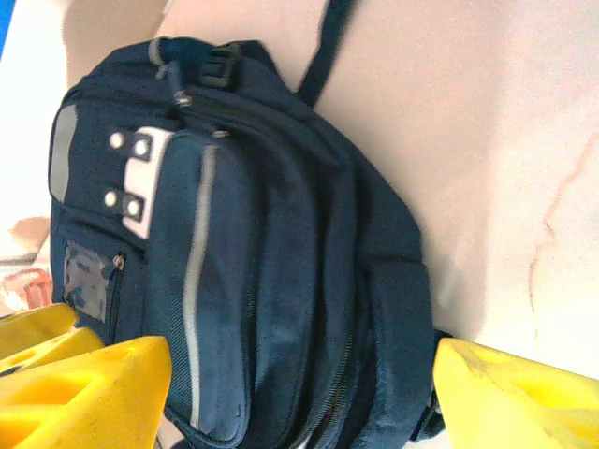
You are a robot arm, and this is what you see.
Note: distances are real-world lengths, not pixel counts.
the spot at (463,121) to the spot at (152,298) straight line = 28.1 cm
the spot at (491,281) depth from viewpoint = 21.0 cm
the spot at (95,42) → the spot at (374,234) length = 46.9 cm
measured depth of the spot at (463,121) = 22.1 cm
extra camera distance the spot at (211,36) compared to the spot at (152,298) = 6.7 cm
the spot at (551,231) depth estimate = 19.2 cm
